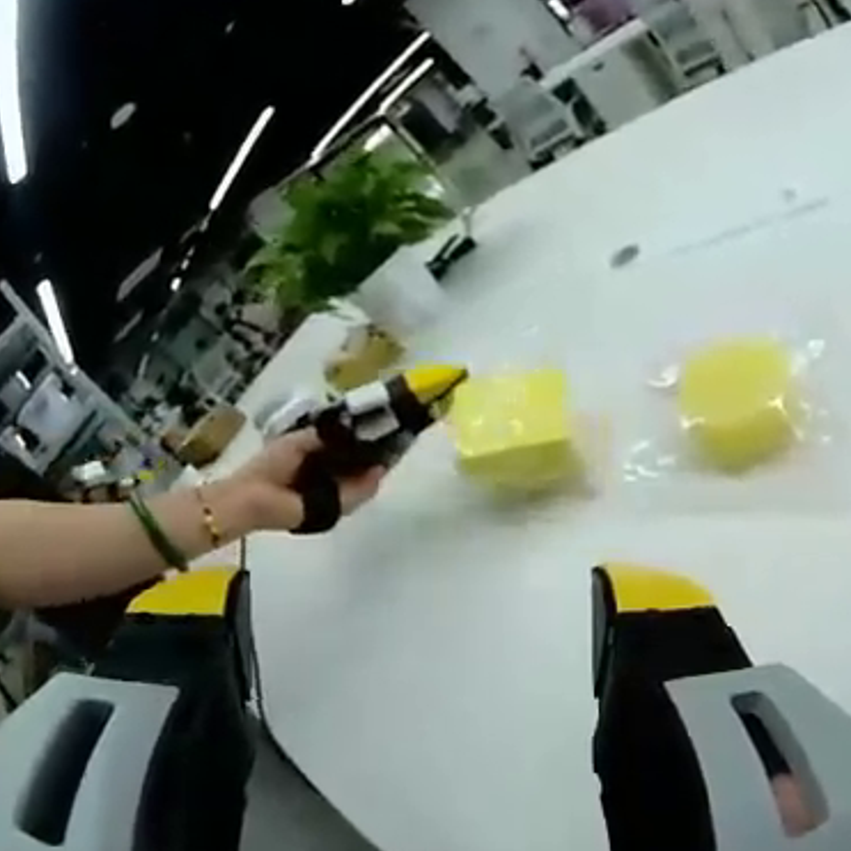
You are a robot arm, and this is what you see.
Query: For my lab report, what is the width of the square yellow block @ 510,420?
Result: 8.6 cm
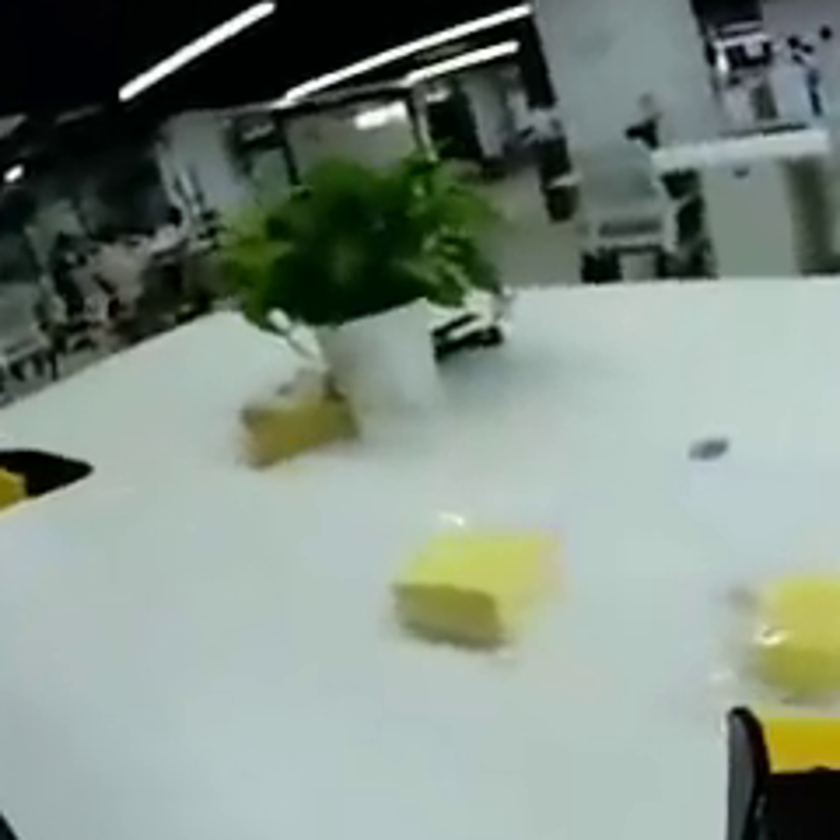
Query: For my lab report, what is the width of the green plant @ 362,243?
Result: 18.2 cm
